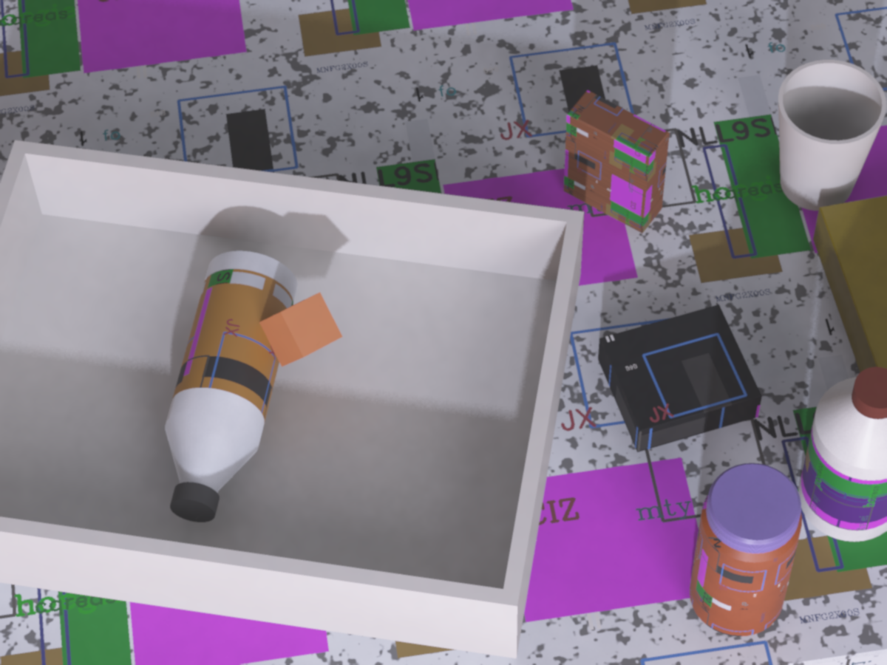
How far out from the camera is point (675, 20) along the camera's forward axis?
1750 millimetres

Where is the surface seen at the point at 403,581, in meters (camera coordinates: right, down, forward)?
(-0.024, 0.153, 1.413)

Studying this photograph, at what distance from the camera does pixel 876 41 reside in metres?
1.735

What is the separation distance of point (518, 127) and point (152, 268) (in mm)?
290

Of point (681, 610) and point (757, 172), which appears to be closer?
point (681, 610)

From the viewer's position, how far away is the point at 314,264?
64.18 inches

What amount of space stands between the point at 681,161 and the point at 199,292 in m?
0.363

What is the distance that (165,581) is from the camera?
57.39 inches

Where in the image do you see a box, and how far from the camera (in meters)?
(678,377), 1.543 meters

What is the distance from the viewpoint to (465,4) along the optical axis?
1.763 metres

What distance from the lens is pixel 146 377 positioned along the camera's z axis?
1.581m

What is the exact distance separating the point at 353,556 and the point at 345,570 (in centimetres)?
8.6

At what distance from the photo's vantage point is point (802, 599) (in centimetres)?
148.4

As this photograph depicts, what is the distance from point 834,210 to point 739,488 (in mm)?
298

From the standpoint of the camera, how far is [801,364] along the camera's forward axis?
1.580 m

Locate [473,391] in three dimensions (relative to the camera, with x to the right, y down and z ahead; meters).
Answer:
(0.020, 0.040, 1.570)

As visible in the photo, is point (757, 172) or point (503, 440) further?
point (757, 172)

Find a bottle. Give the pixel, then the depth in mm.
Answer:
(225, 377), 1506 mm
